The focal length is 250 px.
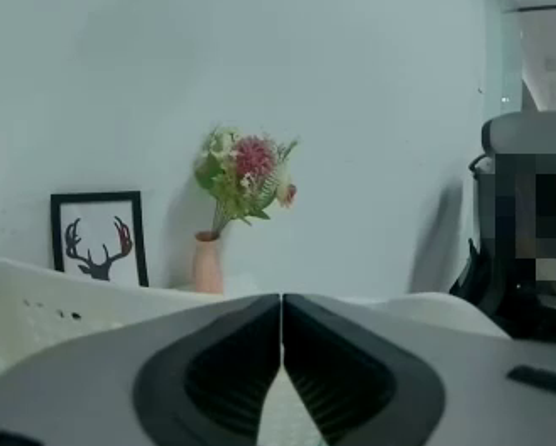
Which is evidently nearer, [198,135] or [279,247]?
[198,135]

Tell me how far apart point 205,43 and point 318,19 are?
0.861 feet

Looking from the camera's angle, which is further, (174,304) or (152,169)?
(152,169)

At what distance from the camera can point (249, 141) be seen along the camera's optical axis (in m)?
0.321

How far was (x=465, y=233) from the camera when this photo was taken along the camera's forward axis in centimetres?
105.3

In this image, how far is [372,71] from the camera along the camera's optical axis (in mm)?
542

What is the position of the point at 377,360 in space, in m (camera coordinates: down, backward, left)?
(0.041, -0.070, -0.029)

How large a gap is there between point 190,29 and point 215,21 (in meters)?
0.048

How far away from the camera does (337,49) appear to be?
0.474 metres

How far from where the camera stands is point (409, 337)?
0.268ft

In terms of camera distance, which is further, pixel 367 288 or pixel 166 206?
pixel 367 288

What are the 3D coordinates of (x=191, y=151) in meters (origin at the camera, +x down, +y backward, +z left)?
(-0.120, -0.410, 0.149)

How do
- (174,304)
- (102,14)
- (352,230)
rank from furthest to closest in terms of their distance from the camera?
(352,230)
(102,14)
(174,304)

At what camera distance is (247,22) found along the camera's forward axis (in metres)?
0.359

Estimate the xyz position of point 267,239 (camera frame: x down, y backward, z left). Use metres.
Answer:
(0.035, -0.544, 0.021)

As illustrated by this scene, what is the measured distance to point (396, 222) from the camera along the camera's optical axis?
0.759 meters

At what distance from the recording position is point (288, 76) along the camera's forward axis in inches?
17.46

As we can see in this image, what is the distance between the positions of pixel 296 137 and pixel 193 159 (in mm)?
216

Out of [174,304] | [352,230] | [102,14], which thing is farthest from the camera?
[352,230]

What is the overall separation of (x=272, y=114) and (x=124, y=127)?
0.878 ft

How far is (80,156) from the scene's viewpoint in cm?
31.6

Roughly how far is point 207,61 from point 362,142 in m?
0.415

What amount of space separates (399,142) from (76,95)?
75.7 centimetres
